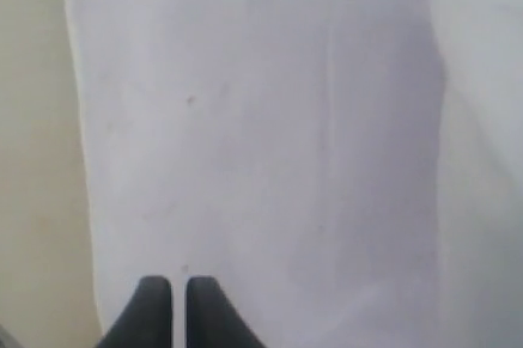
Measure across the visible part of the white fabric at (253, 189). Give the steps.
Actual size ≈ 15.5 cm
Edge pixels: (91, 206), (433, 172)
Size in pixels = √((433 − 91)² + (206 − 172)²) = 344 px
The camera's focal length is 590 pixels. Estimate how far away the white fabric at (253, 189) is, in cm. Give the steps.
Depth = focal length × actual size / size in pixels = 590 × 15.5 / 344 = 26.6 cm
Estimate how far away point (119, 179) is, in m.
0.243
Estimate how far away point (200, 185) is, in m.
0.248
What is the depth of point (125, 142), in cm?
24.2
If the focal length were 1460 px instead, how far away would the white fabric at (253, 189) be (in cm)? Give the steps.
Depth = focal length × actual size / size in pixels = 1460 × 15.5 / 344 = 65.8 cm
